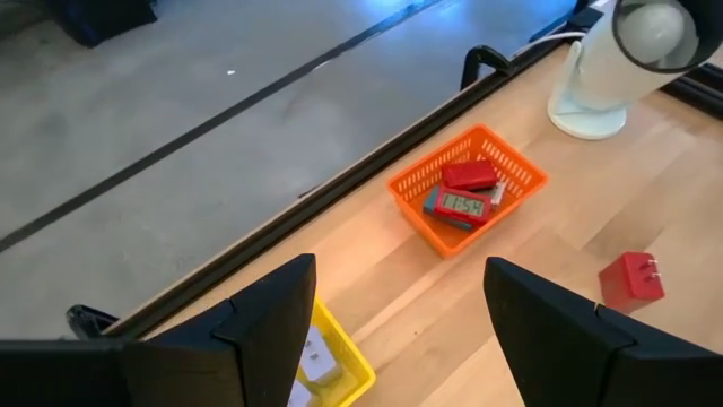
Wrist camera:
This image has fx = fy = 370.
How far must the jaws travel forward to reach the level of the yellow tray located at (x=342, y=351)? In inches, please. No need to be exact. That'd be 8 in.
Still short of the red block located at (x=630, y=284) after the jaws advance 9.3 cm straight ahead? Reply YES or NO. YES
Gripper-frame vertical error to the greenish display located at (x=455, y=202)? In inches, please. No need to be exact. It's 3 in down in the gripper's frame.
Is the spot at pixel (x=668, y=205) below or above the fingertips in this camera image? The spot at pixel (x=668, y=205) appears above the fingertips in the camera image.
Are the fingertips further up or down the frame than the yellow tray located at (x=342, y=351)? The fingertips are further up in the frame.
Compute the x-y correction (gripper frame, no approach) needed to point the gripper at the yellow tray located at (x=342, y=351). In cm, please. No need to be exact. Shift 3 cm to the left and 20 cm down.
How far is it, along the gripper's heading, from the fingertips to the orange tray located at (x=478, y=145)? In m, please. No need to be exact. 0.38 m or so.
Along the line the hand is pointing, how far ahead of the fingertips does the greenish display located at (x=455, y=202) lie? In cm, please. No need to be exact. That'd be 31 cm.
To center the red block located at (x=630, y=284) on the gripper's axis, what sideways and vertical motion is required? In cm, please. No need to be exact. To center the red block located at (x=630, y=284) on the tool axis, the gripper moves 24 cm to the right and 13 cm down.
